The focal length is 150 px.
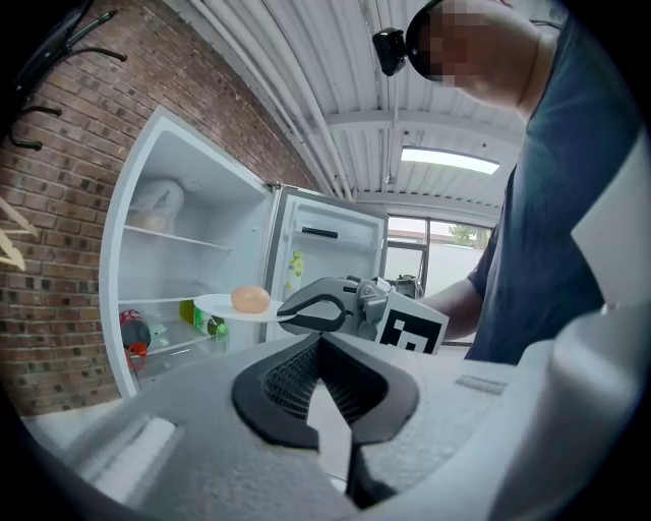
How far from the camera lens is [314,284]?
196 millimetres

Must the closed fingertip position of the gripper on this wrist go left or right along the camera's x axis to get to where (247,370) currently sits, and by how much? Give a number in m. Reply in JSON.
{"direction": "left", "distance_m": 0.045}

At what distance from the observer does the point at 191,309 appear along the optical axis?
1.701ft

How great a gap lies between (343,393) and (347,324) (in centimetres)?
10.7

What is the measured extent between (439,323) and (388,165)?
266.8 centimetres

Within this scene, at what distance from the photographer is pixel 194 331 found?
0.484 m

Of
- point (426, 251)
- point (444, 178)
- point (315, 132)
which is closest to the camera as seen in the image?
point (315, 132)

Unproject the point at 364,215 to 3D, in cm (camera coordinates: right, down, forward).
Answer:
(16.5, -18.7, 62.6)

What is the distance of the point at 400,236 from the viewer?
3.244 metres

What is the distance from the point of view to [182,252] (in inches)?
23.42

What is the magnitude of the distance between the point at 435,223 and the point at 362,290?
12.871 ft

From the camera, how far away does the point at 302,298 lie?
7.68 inches

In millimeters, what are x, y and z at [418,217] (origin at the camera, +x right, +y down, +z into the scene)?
(2146, -972, 3175)

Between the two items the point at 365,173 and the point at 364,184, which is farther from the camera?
the point at 364,184

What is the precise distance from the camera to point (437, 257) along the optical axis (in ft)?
9.836

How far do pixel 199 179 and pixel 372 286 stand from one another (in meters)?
0.621

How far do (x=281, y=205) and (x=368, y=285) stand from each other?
1.640 ft

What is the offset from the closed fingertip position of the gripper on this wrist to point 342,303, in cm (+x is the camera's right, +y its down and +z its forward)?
(1.2, 0.2, 7.5)

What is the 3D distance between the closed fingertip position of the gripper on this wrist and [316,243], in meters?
0.462

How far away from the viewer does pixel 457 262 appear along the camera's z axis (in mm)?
2864

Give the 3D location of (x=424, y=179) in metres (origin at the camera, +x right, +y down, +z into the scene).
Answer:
(1.777, -1.433, 2.301)

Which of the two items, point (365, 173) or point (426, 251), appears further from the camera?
point (426, 251)

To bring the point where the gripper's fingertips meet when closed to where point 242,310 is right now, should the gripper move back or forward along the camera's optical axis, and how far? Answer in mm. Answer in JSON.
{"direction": "forward", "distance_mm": 80}

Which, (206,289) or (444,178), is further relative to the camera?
(444,178)

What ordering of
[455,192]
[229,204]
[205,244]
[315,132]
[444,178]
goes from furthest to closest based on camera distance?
[455,192] > [444,178] > [315,132] > [229,204] > [205,244]

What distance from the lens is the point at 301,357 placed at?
81 mm

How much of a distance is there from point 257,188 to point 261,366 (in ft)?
1.936
